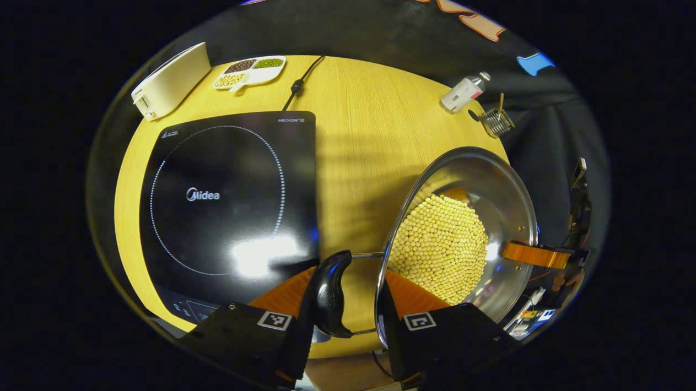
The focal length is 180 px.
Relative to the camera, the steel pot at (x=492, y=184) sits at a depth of 18.0cm.
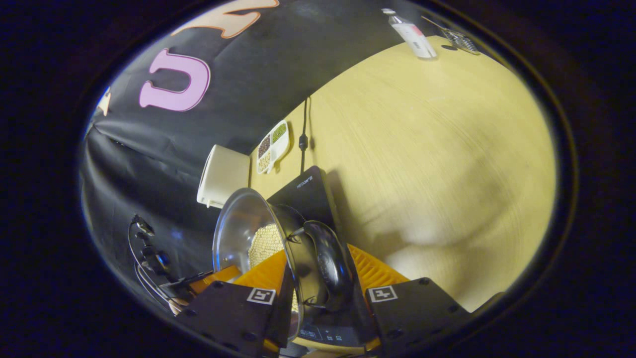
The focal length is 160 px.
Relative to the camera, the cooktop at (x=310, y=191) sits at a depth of 23.7cm.
